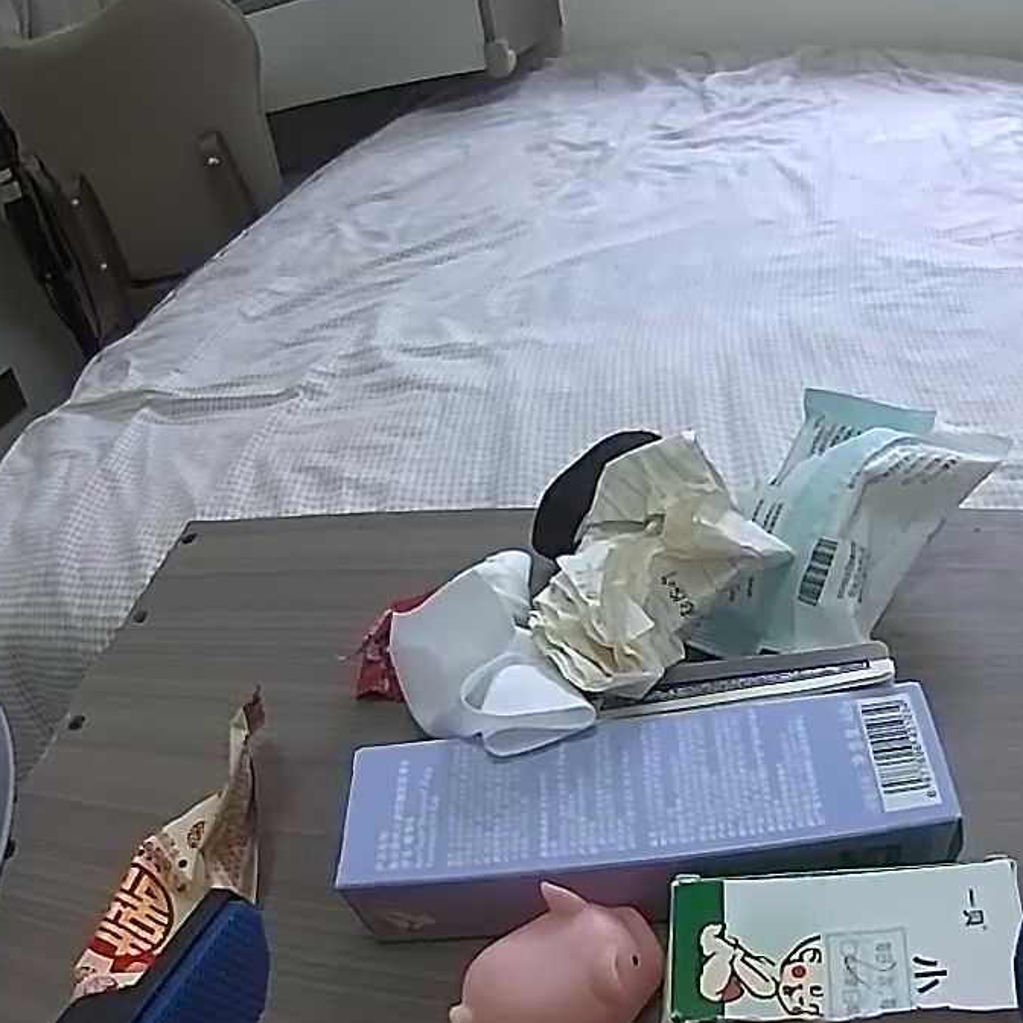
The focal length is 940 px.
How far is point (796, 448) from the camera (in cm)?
31.0
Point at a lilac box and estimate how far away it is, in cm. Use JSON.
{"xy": [452, 845], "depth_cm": 21.8}
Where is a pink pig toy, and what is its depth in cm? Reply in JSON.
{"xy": [570, 976], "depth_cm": 19.8}
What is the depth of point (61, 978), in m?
0.230
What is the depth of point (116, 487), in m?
0.596
